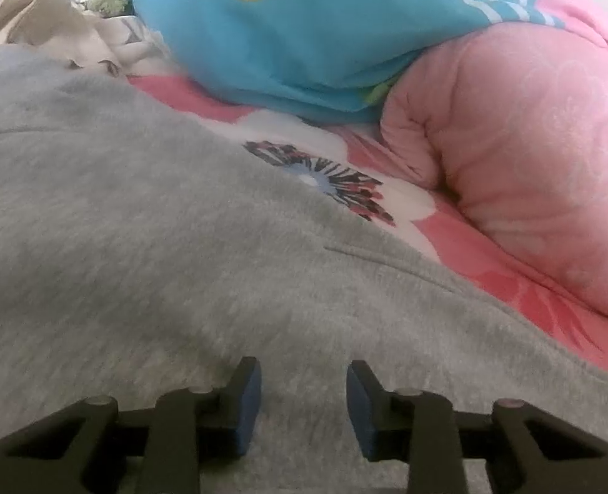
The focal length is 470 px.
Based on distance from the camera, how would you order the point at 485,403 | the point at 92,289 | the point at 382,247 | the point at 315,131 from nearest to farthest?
the point at 92,289 → the point at 485,403 → the point at 382,247 → the point at 315,131

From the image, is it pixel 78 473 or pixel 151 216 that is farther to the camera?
pixel 151 216

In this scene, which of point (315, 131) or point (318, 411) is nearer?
point (318, 411)

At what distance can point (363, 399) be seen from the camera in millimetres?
109

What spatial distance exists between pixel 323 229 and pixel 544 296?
238mm

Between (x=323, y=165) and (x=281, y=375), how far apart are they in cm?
25.4

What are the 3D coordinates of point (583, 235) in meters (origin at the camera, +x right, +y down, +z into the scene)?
(0.238, -0.011, 0.346)

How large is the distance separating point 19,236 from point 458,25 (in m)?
0.34

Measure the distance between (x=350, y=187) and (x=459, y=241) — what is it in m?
0.10

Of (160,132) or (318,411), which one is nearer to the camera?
(318,411)

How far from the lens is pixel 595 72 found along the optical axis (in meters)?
0.33

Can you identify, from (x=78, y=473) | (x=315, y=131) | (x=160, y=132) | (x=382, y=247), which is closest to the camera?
(x=78, y=473)

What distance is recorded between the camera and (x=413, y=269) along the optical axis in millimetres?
251

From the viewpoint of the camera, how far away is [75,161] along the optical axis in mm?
161

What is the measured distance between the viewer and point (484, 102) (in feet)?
1.14

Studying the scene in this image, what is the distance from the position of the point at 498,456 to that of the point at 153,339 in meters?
0.11

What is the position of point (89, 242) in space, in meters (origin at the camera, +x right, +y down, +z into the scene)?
(-0.068, -0.002, 0.137)

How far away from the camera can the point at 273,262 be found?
0.20m

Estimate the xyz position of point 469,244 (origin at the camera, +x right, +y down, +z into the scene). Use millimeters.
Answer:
(140, -3, 379)

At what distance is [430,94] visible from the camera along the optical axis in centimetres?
37.3

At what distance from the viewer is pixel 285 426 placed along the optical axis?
0.14 metres

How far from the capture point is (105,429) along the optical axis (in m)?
0.08

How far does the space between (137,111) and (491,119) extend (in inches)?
10.70
